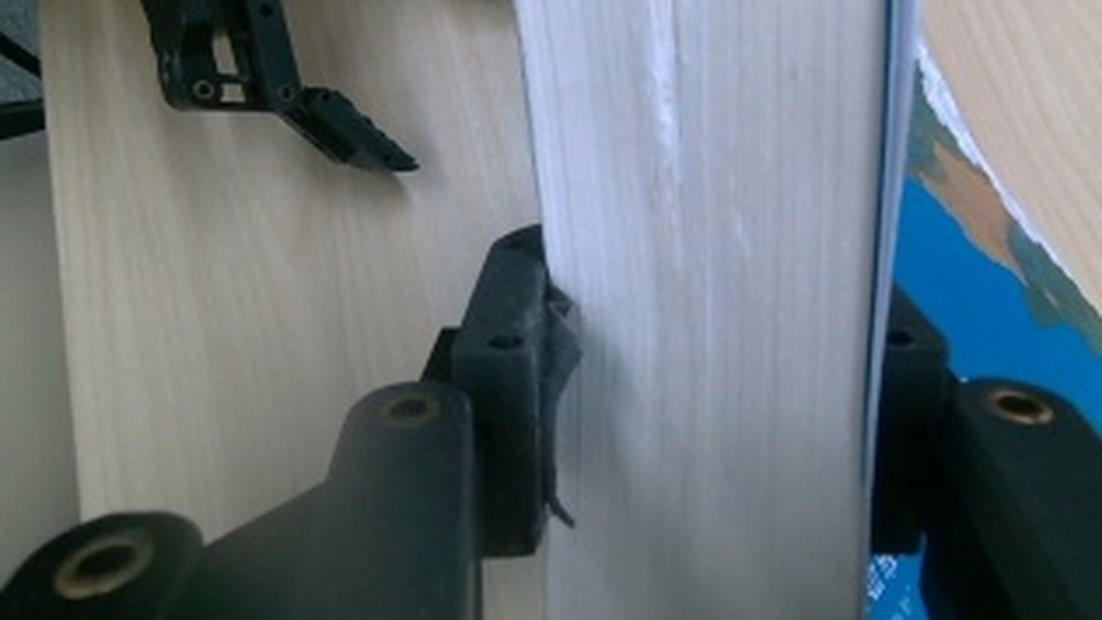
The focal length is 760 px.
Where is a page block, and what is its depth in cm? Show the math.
Position in the image: (704, 173)
Endpoints: (547, 251), (893, 226)
Size in the image = sqrt((893 - 547)^2 + (251 - 226)^2) = 347 px
True size ≈ 3.8 cm
Depth = focal length * true size / size in the image = 760 * 3.8 / 347 = 8.3 cm
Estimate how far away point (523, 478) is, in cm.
7.7
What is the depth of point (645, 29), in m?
0.080
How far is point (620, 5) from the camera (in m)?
0.081
